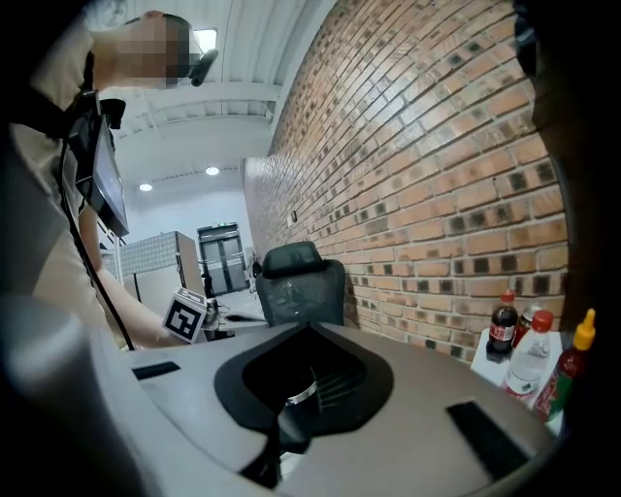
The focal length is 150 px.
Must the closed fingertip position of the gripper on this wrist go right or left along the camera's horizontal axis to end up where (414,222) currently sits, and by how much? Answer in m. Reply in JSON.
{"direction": "right", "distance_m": 0.345}

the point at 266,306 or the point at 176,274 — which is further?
the point at 176,274

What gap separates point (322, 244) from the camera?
94.6 centimetres

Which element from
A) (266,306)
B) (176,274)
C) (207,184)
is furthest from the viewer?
(207,184)

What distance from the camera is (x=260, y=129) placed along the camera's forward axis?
139.0cm

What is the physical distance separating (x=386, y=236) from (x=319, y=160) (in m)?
0.58

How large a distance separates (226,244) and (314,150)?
17.309ft

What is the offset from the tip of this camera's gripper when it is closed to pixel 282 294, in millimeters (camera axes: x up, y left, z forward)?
(-201, 134, 669)

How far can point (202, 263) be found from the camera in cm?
469.6

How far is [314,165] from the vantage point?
2.750 ft

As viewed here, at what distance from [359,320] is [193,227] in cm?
593.0

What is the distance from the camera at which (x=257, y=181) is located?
2.62 metres

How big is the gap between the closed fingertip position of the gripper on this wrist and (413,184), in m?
0.49

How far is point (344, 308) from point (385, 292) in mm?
352

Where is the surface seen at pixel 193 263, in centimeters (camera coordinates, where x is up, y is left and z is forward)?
(-28.9, 215.6, 234.3)

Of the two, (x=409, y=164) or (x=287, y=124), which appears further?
(x=287, y=124)

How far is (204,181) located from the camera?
4650 mm

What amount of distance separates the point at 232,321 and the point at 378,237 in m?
0.55

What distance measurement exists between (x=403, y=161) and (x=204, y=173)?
6.64m

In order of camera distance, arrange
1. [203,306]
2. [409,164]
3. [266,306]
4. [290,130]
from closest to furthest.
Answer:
[203,306] < [409,164] < [266,306] < [290,130]

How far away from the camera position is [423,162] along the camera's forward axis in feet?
1.07

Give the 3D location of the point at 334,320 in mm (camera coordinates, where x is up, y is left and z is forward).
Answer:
(-355, -125, 668)

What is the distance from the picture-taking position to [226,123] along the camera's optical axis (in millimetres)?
1271

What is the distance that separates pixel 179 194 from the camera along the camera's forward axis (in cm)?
425.1

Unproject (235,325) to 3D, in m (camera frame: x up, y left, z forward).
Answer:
(-0.140, 0.132, 0.232)

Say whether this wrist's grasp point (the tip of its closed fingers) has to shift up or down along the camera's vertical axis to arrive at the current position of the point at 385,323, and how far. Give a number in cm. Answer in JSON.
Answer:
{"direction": "down", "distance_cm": 28.7}

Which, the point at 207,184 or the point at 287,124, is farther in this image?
the point at 207,184
